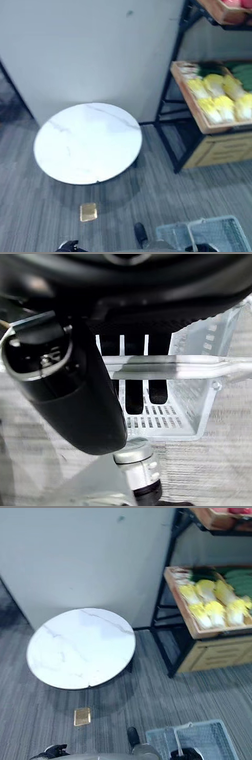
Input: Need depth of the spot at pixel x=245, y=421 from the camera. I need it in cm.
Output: Its depth is about 59 centimeters.
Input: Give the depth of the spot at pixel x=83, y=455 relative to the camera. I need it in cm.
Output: Around 67 centimeters.
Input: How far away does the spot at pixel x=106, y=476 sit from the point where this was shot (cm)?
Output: It's about 26 centimeters away.
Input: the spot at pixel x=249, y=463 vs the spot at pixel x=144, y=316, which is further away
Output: Probably the spot at pixel x=249, y=463.
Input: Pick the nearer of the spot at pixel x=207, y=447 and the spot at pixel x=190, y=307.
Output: That would be the spot at pixel x=190, y=307.
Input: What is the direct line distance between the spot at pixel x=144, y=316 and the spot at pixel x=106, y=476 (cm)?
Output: Just about 28 centimeters.
